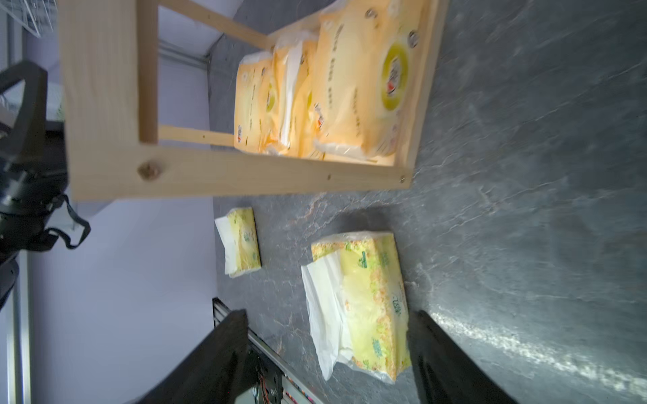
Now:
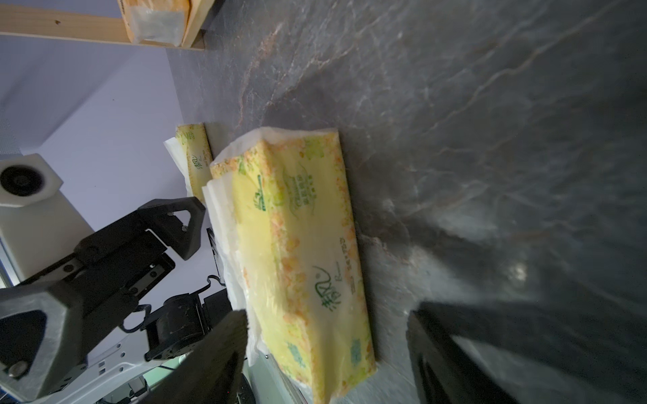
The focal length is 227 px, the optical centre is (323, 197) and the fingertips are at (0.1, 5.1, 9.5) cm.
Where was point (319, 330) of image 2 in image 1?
[394, 326]
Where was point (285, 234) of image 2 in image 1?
[382, 277]
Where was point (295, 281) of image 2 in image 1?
[385, 299]
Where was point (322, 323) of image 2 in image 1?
[395, 322]
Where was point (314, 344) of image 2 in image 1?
[392, 334]
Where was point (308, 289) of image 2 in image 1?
[390, 303]
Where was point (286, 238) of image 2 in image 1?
[382, 279]
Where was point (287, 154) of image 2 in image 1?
[379, 243]
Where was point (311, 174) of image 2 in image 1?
[386, 251]
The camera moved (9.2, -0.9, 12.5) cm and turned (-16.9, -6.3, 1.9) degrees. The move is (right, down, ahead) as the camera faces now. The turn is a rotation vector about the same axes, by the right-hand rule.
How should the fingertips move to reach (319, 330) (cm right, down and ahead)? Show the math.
In image 1: (394, 326)
Lens distortion: small
Without the rotation = (394, 326) rotated by (16.9, 6.3, -1.9) degrees = (416, 249)
Shift in x = 416 - 319 = 97 px
Pixels from centre = 416 - 323 = 93 px
Depth = (focal length * move right - pixels from centre * move ahead) / shift = (227 * 9.2 - 93 * 12.5) / 97 = (2088.4 - 1162.5) / 97 = 925.9 / 97 = 9.5 cm
Right of the camera ~ -0.2 cm
Down from the camera ~ 5.3 cm
Offset = (right, down, depth) - fingertips = (-0.2, 5.3, 9.5) - (0.1, 5.1, 9.5) = (-0.3, 0.2, 0.0) cm
Between the fingers? yes
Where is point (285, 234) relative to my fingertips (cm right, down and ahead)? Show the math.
In image 1: (382, 277)
Lens distortion: small
Without the rotation = (382, 277) rotated by (16.9, 6.3, -1.9) degrees = (407, 206)
Shift in x = 407 - 285 = 122 px
Pixels from centre = 407 - 323 = 84 px
Depth = (focal length * move right - pixels from centre * move ahead) / shift = (227 * 9.2 - 84 * 12.5) / 122 = (2088.4 - 1050) / 122 = 1038.4 / 122 = 8.5 cm
Right of the camera = (x - centre x) * depth / focal length = (285 - 323) * 8.5 / 227 = -1.4 cm
Down from the camera = (y - centre y) * depth / focal length = (234 - 197) * 8.5 / 227 = 1.4 cm
Offset = (right, down, depth) - fingertips = (-1.4, 1.4, 8.5) - (0.1, 5.1, 9.5) = (-1.5, -3.7, -1.0) cm
Between the fingers? no
